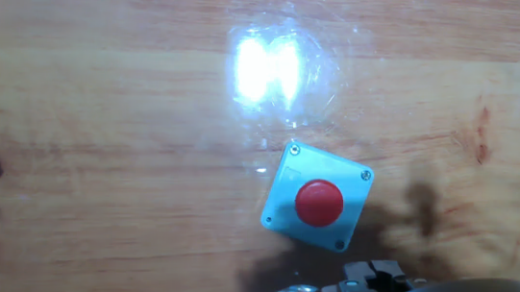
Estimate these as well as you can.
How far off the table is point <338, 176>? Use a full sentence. Point <338, 176> is 2.7 inches above the table.
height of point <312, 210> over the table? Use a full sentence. Relative to the table, the height of point <312, 210> is 3.5 inches.
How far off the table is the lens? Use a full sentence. The camera is 15.6 inches above the table.
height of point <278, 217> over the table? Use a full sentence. Measured up from the table, point <278, 217> is at 2.7 inches.
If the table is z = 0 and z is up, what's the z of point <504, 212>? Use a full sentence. Relative to the table, the height of point <504, 212> is 0.0 inches.
